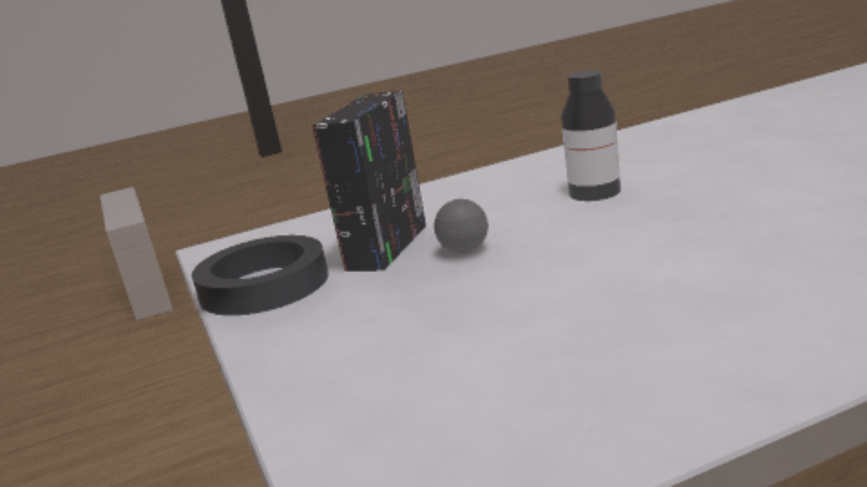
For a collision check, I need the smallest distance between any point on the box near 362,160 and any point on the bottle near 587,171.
Around 14cm.

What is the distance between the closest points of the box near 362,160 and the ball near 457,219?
Around 3cm.

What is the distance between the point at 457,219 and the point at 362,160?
Around 9cm.

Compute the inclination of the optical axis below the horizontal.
Around 21°.

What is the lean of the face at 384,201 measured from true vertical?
Around 0°.

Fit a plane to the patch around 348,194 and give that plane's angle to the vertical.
Around 0°.

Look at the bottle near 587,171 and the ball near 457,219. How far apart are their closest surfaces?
Around 11cm.

